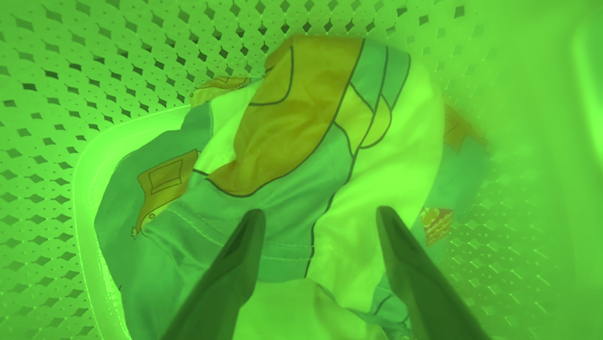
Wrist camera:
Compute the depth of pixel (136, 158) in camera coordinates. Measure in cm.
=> roughly 15.6 centimeters
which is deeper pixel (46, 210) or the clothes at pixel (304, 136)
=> pixel (46, 210)
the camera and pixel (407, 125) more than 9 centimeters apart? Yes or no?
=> yes
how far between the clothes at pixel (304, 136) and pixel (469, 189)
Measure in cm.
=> roughly 8.0 centimeters
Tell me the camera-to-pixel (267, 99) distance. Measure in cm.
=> roughly 13.0 centimeters
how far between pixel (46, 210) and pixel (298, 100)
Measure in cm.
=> roughly 16.9 centimeters
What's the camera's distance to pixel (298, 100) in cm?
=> roughly 12.9 centimeters
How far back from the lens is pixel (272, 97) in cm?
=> roughly 13.0 centimeters
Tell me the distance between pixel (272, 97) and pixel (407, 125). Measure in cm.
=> roughly 6.3 centimeters
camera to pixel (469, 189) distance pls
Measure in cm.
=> roughly 12.9 centimeters
